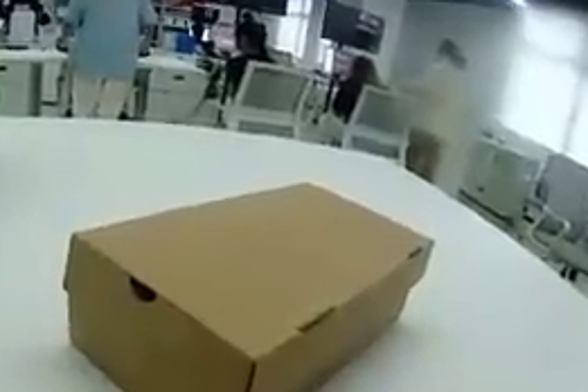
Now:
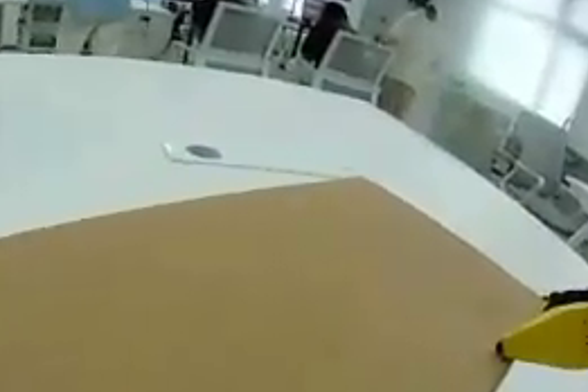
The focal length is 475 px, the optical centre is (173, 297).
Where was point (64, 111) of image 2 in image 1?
[94, 176]
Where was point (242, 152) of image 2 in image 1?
hidden
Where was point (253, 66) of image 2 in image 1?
[285, 124]
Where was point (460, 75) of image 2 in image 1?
[489, 124]
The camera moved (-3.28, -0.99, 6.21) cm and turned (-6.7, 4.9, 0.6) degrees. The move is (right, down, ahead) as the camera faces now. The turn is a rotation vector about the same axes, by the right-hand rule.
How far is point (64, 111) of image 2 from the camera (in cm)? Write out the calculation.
Match in image 1: (94, 176)
Lens distortion: too large to triangulate
Depth by eye ≈ 58.8 cm
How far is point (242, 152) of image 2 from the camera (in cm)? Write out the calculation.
Match in image 1: hidden, so can't triangulate
Depth by eye ≈ 56.2 cm
